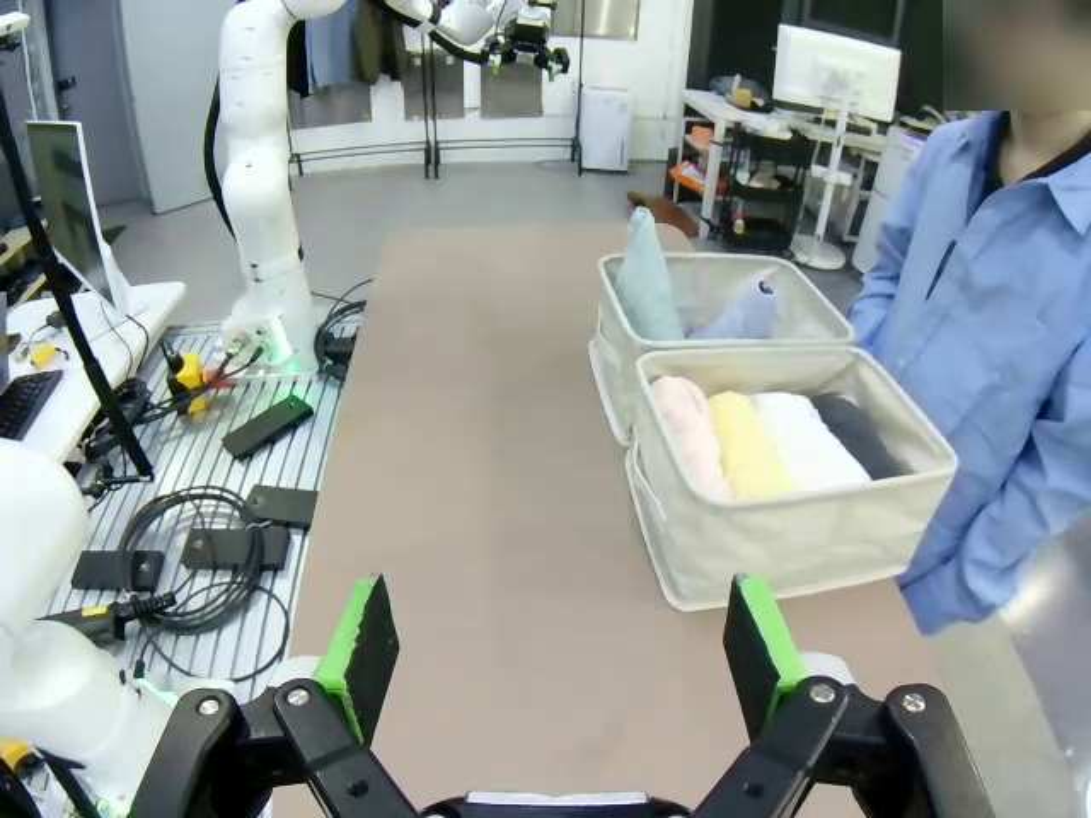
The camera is 19 in above the tabletop.
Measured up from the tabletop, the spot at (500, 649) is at 0 in.
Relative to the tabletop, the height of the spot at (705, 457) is 4 in.
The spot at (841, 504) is 5 in above the tabletop.
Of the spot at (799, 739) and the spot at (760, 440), the spot at (760, 440) is lower.
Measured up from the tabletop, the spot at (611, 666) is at 0 in.
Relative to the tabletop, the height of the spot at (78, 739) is 2 in.
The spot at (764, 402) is 3 in above the tabletop.
